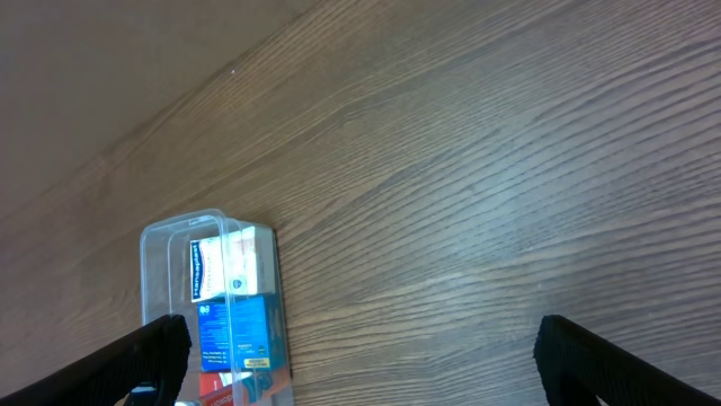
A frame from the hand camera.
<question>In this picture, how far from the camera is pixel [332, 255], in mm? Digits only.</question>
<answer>428</answer>
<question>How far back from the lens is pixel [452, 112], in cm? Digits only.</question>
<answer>38.4</answer>
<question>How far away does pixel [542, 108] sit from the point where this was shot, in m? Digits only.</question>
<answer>0.347</answer>
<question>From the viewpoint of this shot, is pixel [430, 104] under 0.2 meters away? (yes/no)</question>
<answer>No.</answer>
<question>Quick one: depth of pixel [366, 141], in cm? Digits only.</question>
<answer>42.4</answer>
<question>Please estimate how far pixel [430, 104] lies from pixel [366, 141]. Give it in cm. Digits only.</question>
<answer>8.3</answer>
